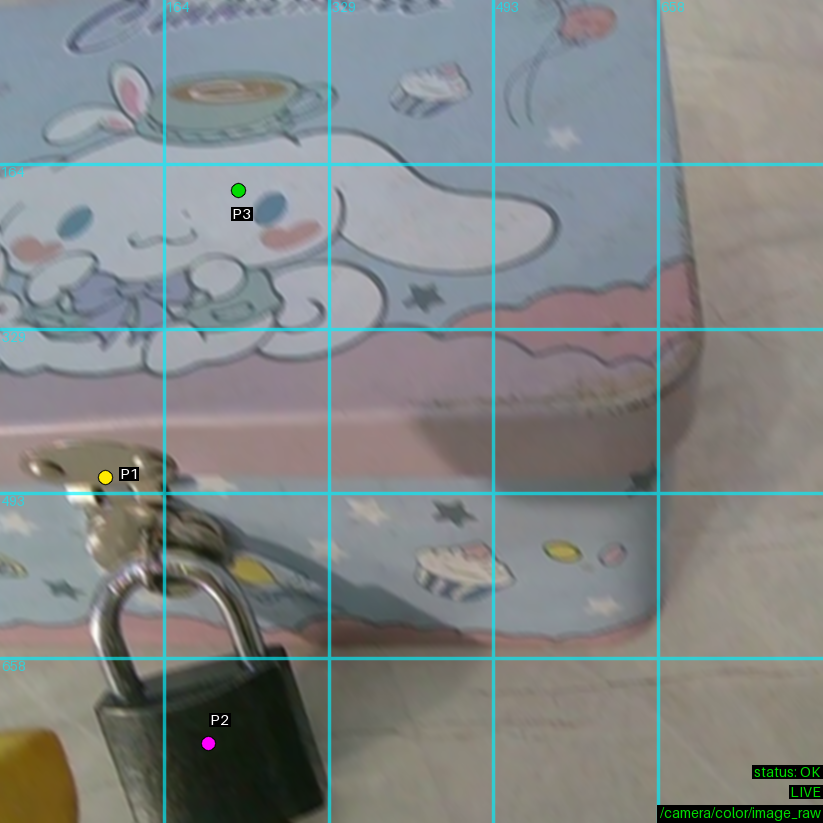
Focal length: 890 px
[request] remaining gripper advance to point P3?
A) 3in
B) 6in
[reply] A
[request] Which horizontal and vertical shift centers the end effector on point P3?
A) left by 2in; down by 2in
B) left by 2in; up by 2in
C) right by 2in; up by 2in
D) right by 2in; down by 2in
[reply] B
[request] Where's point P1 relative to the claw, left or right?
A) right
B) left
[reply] B
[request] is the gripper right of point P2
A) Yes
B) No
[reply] A
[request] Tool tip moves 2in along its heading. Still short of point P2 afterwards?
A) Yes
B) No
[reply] B
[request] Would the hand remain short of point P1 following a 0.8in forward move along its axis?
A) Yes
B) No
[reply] A
